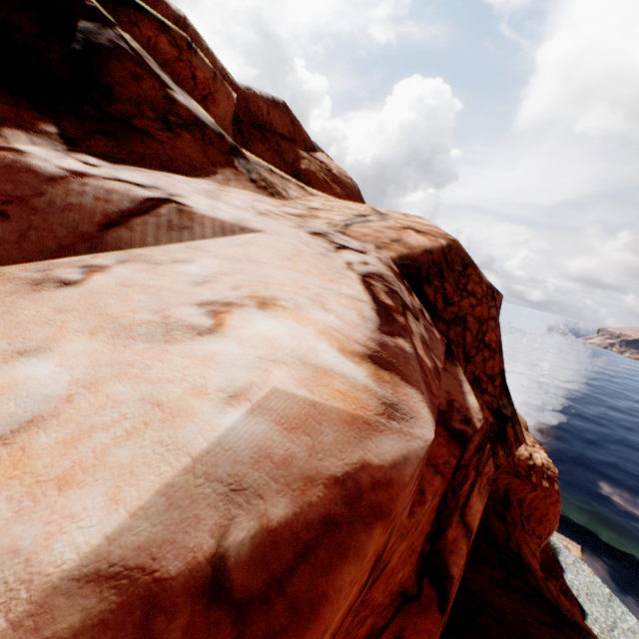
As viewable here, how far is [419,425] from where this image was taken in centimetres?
248

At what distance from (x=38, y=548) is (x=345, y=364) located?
82.4 inches

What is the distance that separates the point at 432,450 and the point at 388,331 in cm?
217

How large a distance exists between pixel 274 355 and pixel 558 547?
4133 centimetres

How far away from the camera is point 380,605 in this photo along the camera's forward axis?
14.1ft

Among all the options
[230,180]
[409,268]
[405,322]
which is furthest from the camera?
[230,180]

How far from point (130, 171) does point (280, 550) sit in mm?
6522

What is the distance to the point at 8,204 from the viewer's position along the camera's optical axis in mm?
4227

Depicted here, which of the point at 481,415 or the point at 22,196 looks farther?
the point at 481,415

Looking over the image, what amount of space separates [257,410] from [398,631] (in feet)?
15.4

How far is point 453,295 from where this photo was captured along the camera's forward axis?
735cm

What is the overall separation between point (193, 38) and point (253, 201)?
12.8m

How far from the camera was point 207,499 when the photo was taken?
1674 mm

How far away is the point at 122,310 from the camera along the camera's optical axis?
3.17 m

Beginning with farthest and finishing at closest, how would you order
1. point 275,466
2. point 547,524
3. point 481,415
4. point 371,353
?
point 547,524 > point 481,415 > point 371,353 > point 275,466

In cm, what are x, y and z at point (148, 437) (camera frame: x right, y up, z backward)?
(-100, -69, -186)

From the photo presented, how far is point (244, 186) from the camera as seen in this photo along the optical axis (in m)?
8.23

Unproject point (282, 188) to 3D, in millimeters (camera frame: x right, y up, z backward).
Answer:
(-1108, 3885, -9453)

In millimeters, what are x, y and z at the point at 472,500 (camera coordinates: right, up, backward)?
(2783, -3290, -5801)

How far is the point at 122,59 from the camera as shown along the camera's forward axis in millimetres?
7199

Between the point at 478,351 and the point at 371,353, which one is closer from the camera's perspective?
the point at 371,353

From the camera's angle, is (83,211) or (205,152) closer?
(83,211)

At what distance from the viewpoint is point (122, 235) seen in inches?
185
